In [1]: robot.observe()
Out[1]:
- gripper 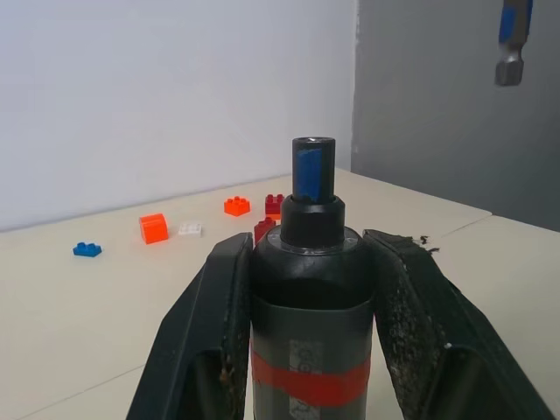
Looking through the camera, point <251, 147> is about 73.7 centimeters away.
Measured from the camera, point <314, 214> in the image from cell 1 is 8.3 centimeters away.
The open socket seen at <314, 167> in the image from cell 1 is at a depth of 8.2 centimeters.
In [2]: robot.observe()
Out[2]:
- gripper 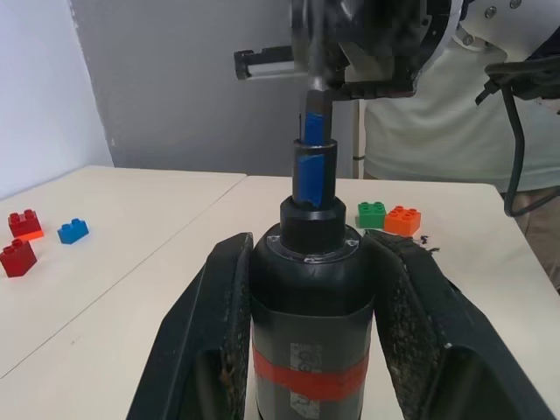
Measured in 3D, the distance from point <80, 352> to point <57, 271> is 14.7 centimeters.
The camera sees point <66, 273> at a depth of 36.8 centimeters.
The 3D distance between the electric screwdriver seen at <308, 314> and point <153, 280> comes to 30.1 centimeters.
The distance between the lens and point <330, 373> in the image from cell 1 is 8.4 centimeters.
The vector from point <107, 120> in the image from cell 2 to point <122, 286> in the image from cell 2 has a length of 59.8 centimeters.
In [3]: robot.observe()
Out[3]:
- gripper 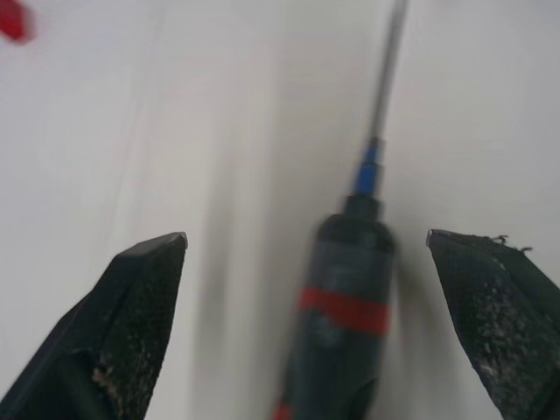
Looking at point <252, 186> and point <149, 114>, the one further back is point <149, 114>.
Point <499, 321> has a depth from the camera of 6.8 centimeters.
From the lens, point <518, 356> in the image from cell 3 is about 6.3 centimeters away.
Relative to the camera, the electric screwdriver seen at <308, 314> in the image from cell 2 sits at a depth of 8.1 centimeters.
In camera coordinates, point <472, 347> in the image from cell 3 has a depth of 7.8 centimeters.
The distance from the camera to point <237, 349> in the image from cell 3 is 16.4 centimeters.
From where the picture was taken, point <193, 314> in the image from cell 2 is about 6.5 centimeters away.
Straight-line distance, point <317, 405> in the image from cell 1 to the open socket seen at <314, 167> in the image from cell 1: 6.0 centimeters.
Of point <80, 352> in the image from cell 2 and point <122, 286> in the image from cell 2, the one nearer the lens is point <80, 352> in the image from cell 2.
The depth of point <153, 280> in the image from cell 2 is 34.6 centimeters.
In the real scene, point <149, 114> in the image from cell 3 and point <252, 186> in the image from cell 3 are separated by 11.1 centimeters, point to point.
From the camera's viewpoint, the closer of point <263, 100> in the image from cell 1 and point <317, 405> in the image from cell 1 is point <317, 405> in the image from cell 1.
